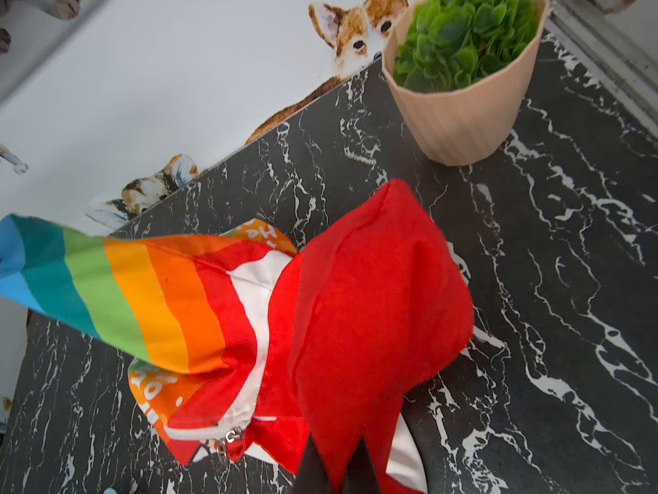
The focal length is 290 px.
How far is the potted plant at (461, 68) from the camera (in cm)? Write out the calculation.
Actual size ≈ 13.8 cm
Edge pixels: (385, 48), (527, 86)
Size in the image = √((527 − 385)² + (86 − 48)²) = 147 px
Distance from the camera = focal length × actual size / size in the image = 290 × 13.8 / 147 = 27.2 cm
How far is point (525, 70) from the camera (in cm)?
23.9
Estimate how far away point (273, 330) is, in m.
0.279
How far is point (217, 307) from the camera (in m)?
0.291
